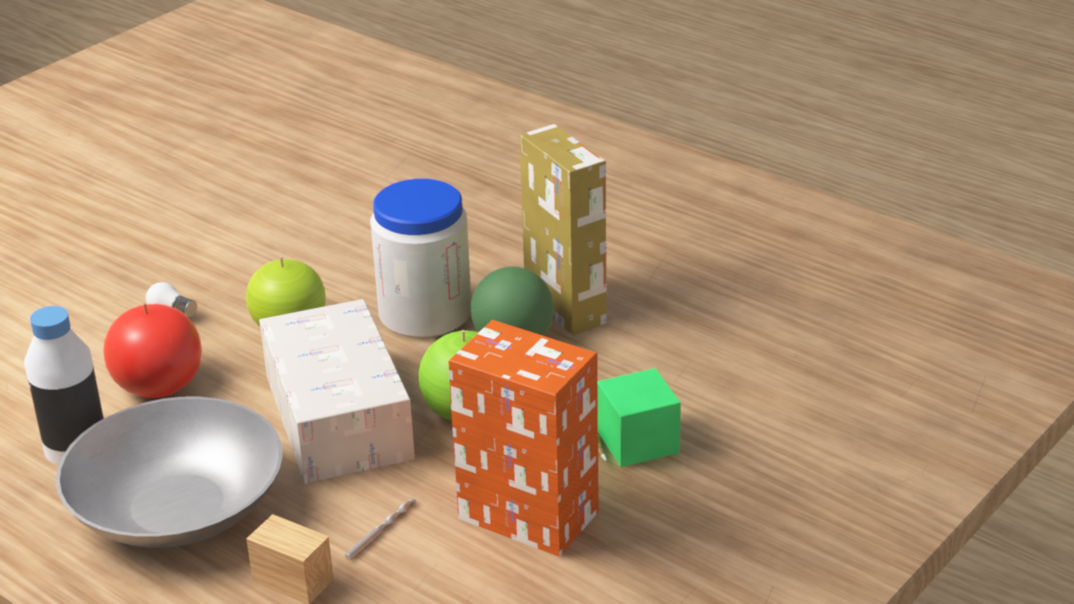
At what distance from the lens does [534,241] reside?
1630mm

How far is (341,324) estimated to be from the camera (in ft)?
5.035

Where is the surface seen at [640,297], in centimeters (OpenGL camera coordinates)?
(9.7, 0.5, -167.4)

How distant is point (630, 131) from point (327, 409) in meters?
0.646

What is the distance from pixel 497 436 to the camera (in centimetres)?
134.1

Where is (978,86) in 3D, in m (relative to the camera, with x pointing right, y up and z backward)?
(0.873, 0.426, -3.540)

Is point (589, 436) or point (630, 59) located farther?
point (630, 59)

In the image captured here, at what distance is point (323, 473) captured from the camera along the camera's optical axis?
57.22 inches

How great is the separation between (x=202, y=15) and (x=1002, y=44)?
6.627 feet

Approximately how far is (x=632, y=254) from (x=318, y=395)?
41.5cm

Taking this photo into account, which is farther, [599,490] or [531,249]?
[531,249]

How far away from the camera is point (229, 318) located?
1.661 meters

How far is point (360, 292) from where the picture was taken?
1.693 meters

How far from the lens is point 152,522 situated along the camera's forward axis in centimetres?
141.2

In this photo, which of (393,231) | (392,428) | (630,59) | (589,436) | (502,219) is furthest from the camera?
(630,59)

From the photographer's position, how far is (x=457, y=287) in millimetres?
1607

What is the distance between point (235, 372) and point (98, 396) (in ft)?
0.481
